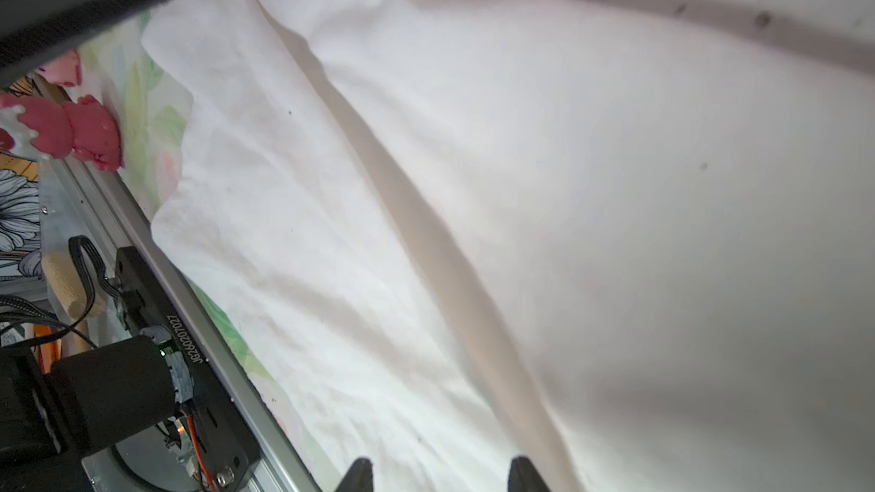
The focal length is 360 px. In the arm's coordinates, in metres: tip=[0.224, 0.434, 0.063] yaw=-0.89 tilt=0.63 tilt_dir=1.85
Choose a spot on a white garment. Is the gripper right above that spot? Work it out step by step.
White garment: pixel (694, 198)
Where the gripper would land: (508, 391)
Gap right in the picture: about 0.047 m
Gap up in the picture: about 0.066 m
Picture right, in the arm's axes = (cos(yaw), sin(yaw)) = (cos(-0.89), sin(-0.89)) = (0.629, -0.777)
Picture up, in the arm's axes = (-sin(yaw), cos(yaw)) = (0.777, 0.629)
Move = gap right * picture right + gap up * picture up = 0.047 * (0.629, -0.777) + 0.066 * (0.777, 0.629) = (0.081, 0.005) m
New position = tip + move = (0.224, 0.434) + (0.081, 0.005) = (0.305, 0.439) m
Distance to move = sqrt(0.081^2 + 0.005^2) = 0.081 m
Lined up (within 0.02 m)? 0.081 >= 0.02, so no
